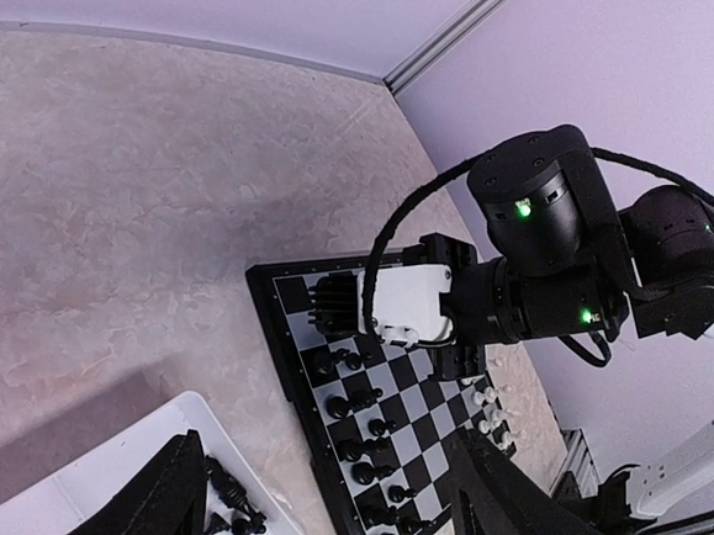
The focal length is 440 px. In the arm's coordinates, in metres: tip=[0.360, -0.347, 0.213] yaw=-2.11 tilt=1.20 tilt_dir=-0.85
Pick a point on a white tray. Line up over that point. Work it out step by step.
White tray: at (49, 509)
Going straight down, the gripper lands at: (124, 479)
Offset right in the picture ≈ -0.045 m
Offset up in the picture ≈ -0.029 m
Picture right, in the arm's axes = (cos(yaw), sin(yaw)) = (cos(-2.11), sin(-2.11)) = (-0.513, -0.858)
Picture up, in the arm's axes = (-sin(yaw), cos(yaw)) = (0.858, -0.513)
Move = offset right × picture right + offset up × picture up = -0.045 × (-0.513, -0.858) + (-0.029) × (0.858, -0.513) = (-0.002, 0.053) m
New position = tip + move = (0.360, -0.347) + (-0.002, 0.053) = (0.358, -0.294) m
Length of the move = √((-0.002)² + 0.053²) = 0.053 m
Already lined up (within 0.02 m)? 0.053 ≥ 0.02, so no
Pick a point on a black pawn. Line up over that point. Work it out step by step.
Black pawn: at (397, 494)
Going straight down, the gripper lands at: (124, 479)
Offset right in the picture ≈ 0.218 m
Offset up in the picture ≈ 0.001 m
Picture right, in the arm's axes = (cos(yaw), sin(yaw)) = (cos(-2.11), sin(-2.11)) = (-0.513, -0.858)
Picture up, in the arm's axes = (-sin(yaw), cos(yaw)) = (0.858, -0.513)
Move = offset right × picture right + offset up × picture up = 0.218 × (-0.513, -0.858) + 0.001 × (0.858, -0.513) = (-0.111, -0.188) m
New position = tip + move = (0.360, -0.347) + (-0.111, -0.188) = (0.249, -0.535) m
Length of the move = √((-0.111)² + (-0.188)²) = 0.218 m
Already lined up (within 0.02 m)? 0.218 ≥ 0.02, so no
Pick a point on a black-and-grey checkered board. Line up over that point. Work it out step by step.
Black-and-grey checkered board: at (427, 408)
Going straight down, the gripper lands at: (124, 479)
Offset right in the picture ≈ 0.271 m
Offset up in the picture ≈ 0.086 m
Picture right, in the arm's axes = (cos(yaw), sin(yaw)) = (cos(-2.11), sin(-2.11)) = (-0.513, -0.858)
Picture up, in the arm's axes = (-sin(yaw), cos(yaw)) = (0.858, -0.513)
Move = offset right × picture right + offset up × picture up = 0.271 × (-0.513, -0.858) + 0.086 × (0.858, -0.513) = (-0.065, -0.277) m
New position = tip + move = (0.360, -0.347) + (-0.065, -0.277) = (0.295, -0.624) m
Length of the move = √((-0.065)² + (-0.277)²) = 0.285 m
Already lined up (within 0.02 m)? 0.285 ≥ 0.02, so no
